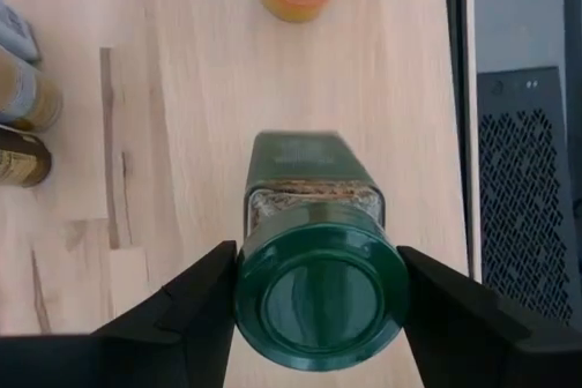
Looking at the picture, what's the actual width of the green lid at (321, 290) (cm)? The real width of the green lid at (321, 290) is roughly 4.1cm.
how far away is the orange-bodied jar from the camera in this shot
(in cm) In camera coordinates, the orange-bodied jar has a depth of 22.3cm.
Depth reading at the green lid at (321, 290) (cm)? From the lens, the green lid at (321, 290) is about 8.9cm away.
